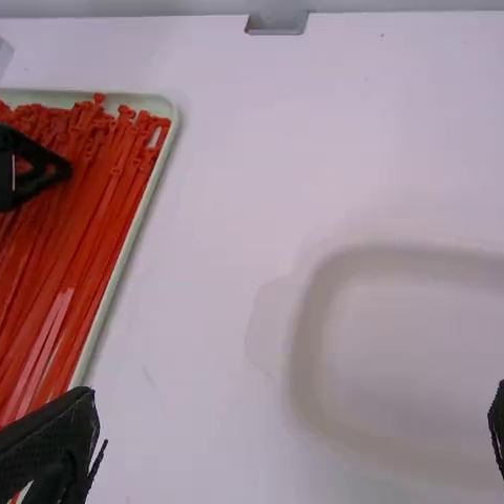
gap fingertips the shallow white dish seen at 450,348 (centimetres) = 20.7
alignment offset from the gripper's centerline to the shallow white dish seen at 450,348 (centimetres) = 10.3 to the right, 10.1 down
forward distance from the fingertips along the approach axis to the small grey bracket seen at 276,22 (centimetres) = 42.4
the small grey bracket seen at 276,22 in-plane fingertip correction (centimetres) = 2.1 to the left, 10.7 up
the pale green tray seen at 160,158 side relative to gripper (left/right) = left
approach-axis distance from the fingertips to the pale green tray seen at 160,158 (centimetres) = 29.9
